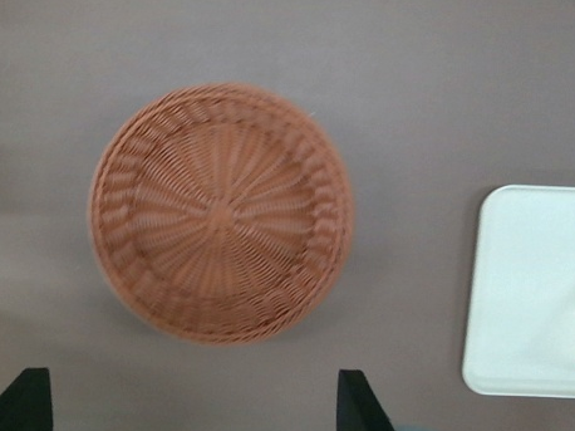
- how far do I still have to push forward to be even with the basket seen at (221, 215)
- 421 millimetres
